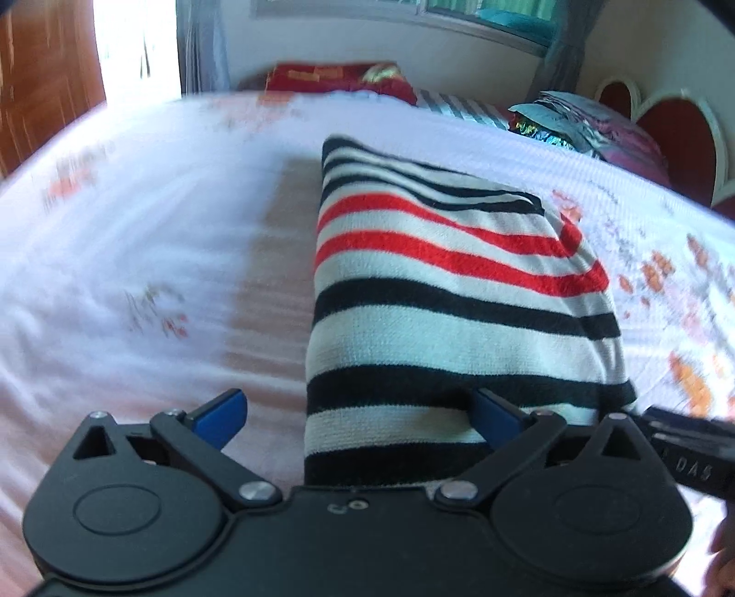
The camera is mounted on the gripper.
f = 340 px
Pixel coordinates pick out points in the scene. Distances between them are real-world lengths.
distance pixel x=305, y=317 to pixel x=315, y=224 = 3.6 inches
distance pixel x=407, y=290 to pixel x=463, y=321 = 1.2 inches
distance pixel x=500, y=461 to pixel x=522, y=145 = 21.2 inches
